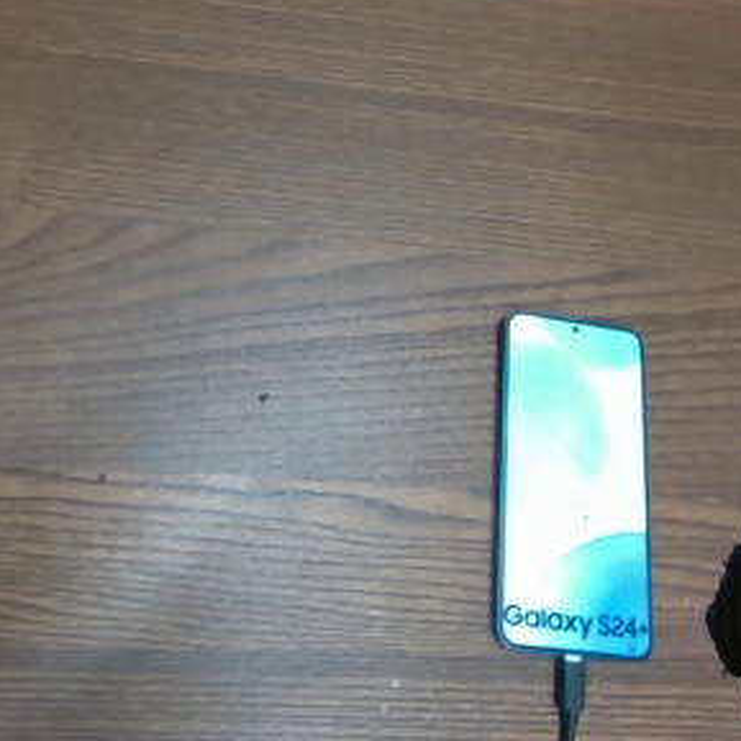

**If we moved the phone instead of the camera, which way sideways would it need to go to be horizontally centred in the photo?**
left

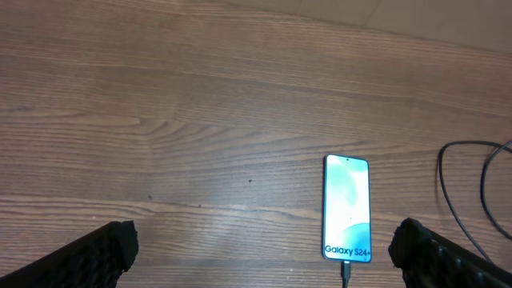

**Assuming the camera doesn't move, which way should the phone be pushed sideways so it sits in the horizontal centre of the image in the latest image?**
left

